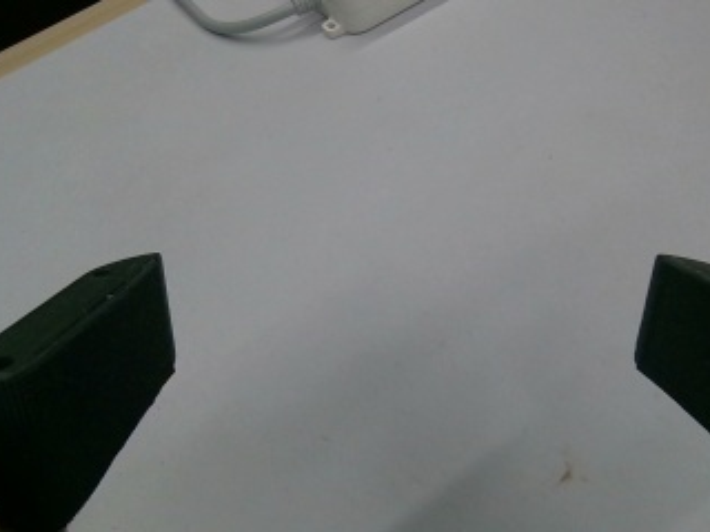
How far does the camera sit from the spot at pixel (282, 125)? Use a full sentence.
The spot at pixel (282, 125) lies at roughly 0.26 m from the camera.
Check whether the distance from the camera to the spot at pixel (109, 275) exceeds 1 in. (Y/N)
Y.
